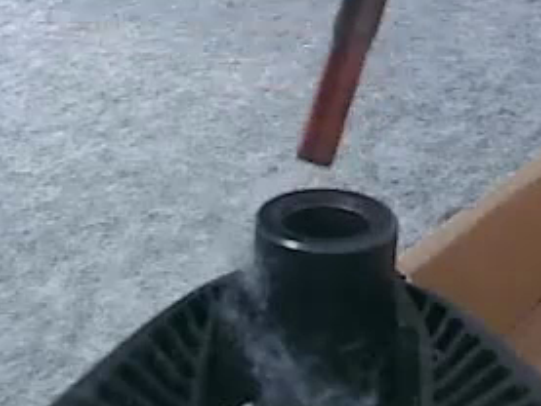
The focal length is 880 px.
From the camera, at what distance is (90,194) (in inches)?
12.56

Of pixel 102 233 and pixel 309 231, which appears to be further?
pixel 102 233

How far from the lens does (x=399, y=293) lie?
116 millimetres

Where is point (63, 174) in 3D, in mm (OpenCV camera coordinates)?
(-74, -11, 331)

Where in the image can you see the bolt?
[348, 69]

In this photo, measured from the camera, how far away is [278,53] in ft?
1.276

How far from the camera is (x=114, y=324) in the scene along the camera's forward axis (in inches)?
10.27

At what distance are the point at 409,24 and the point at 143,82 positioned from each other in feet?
0.396

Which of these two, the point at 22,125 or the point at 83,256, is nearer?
the point at 83,256

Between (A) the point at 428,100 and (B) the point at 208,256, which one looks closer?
(B) the point at 208,256

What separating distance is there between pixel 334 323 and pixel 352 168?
7.83 inches

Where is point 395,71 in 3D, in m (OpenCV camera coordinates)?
(0.051, -0.054, 0.356)

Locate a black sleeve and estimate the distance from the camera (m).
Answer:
(321,252), 0.105 m

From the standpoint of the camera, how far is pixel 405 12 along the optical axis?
40.2cm

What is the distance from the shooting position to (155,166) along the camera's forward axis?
0.328 m

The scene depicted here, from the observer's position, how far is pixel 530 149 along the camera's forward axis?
296 millimetres

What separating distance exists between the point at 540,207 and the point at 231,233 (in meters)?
0.108

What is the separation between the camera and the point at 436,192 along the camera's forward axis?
0.286m

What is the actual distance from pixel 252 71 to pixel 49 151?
3.50 inches
